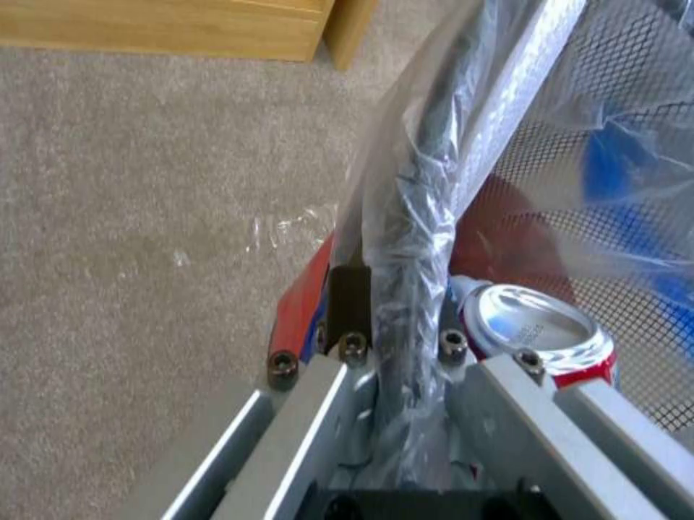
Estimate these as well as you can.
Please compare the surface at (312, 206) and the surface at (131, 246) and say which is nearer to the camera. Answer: surface at (131, 246)
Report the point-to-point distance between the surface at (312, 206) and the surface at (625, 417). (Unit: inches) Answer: 21.4
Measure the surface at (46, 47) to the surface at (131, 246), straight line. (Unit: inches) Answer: 9.4
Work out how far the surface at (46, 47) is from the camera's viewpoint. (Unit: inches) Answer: 18.2
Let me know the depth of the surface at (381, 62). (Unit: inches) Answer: 32.9
